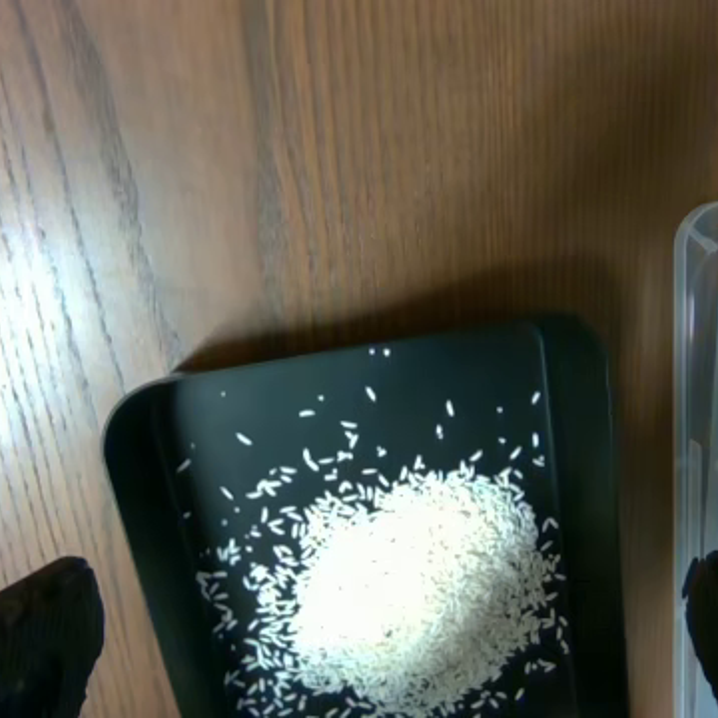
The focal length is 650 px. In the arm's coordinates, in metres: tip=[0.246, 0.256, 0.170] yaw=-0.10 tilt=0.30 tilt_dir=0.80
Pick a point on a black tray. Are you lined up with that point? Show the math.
Black tray: at (479, 369)
Where the gripper would land: (306, 345)
Gap right in the image ~ 0.075 m
Gap up in the image ~ -0.013 m
Image right, in the arm's axes = (cos(yaw), sin(yaw)) = (cos(-0.10), sin(-0.10)) = (0.995, -0.100)
Image up, in the arm's axes = (-sin(yaw), cos(yaw)) = (0.100, 0.995)
Move = gap right * image right + gap up * image up = 0.075 * (0.995, -0.100) + (-0.013) * (0.100, 0.995) = (0.073, -0.020) m
Target = tip + move = (0.246, 0.256) + (0.073, -0.020) = (0.319, 0.236) m
Length of the move = sqrt(0.073**2 + (-0.020)**2) = 0.076 m
Lined up (within 0.02 m)? 0.076 >= 0.02, so no
